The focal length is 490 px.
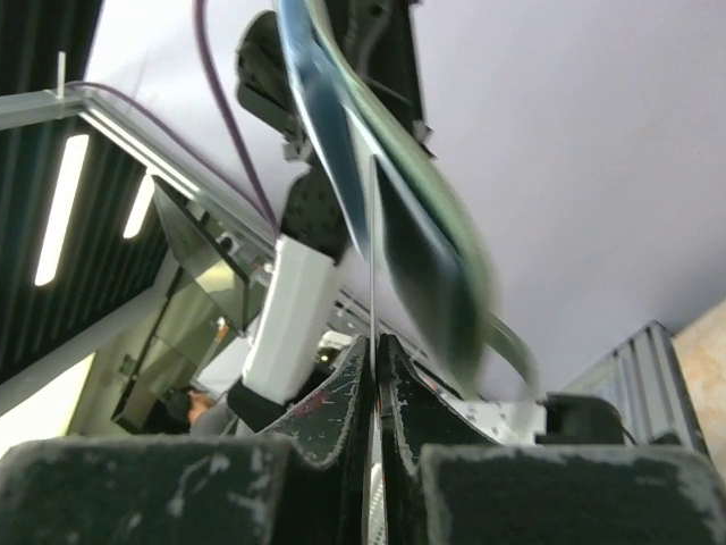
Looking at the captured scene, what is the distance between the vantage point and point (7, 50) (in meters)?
2.067

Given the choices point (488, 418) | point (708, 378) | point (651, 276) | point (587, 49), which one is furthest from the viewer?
point (651, 276)

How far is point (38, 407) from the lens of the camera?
407.1cm

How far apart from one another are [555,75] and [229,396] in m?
0.520

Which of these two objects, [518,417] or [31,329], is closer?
[518,417]

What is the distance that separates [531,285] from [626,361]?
0.168 m

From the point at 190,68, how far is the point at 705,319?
0.793 metres

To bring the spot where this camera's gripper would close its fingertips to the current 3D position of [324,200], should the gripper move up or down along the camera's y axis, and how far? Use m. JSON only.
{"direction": "up", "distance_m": 0.075}

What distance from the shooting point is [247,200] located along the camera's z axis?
818 mm

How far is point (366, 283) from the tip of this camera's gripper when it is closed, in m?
0.644

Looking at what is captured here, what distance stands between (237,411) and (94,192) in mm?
3310

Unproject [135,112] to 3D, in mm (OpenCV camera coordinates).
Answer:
(-372, -262, 826)

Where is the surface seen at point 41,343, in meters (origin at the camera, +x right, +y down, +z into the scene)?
(-2.487, 0.551, 3.920)

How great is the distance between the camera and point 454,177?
0.680 m

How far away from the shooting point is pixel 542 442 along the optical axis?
0.408 meters

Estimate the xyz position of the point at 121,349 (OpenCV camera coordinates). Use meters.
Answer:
(-2.326, 0.743, 4.869)

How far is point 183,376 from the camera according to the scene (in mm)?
5007

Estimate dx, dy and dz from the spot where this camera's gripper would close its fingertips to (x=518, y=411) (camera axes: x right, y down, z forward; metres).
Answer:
(0.139, 0.107, 0.294)

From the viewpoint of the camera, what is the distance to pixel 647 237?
2.031ft

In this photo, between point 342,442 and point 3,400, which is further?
point 3,400

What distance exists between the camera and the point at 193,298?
469.5 centimetres

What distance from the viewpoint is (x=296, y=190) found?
0.371 meters

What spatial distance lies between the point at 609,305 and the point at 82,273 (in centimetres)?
396.3

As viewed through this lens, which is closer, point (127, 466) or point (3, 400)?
point (127, 466)

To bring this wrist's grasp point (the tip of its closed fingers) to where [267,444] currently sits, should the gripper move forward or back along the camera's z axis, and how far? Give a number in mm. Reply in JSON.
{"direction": "back", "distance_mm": 113}

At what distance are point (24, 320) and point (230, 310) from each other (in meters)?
3.448

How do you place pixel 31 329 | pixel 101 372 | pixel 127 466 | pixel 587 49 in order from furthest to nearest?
pixel 101 372 > pixel 31 329 > pixel 587 49 > pixel 127 466
